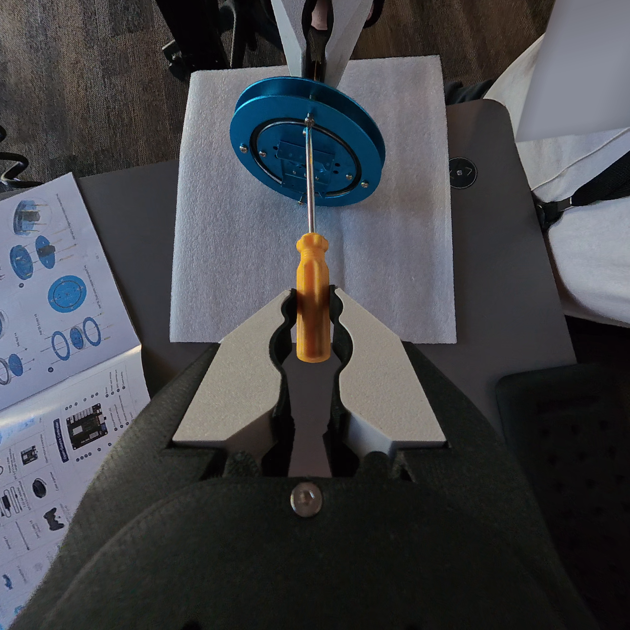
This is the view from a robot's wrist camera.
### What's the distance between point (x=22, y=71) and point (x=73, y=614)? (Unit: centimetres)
Looks like 195.6 cm.

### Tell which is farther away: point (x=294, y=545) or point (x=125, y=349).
It's point (x=125, y=349).

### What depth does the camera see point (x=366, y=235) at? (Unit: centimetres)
I'd say 26.6 cm.

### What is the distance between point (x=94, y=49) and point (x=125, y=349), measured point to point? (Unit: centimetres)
It's about 162.0 cm.

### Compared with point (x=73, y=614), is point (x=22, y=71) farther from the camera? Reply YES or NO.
YES

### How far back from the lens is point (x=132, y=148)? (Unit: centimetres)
Depth: 106.9 cm.

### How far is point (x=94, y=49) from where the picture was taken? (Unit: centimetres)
112.0 cm or so.

